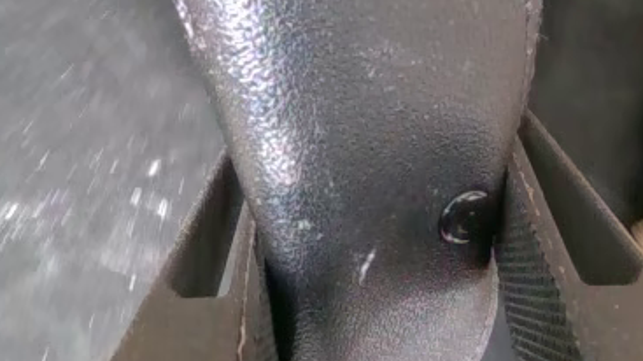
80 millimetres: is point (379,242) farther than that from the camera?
Yes
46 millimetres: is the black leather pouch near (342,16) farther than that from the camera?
Yes
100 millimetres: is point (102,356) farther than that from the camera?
Yes
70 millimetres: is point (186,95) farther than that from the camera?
Yes
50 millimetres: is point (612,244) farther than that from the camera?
Yes
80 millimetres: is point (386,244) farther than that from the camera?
Yes
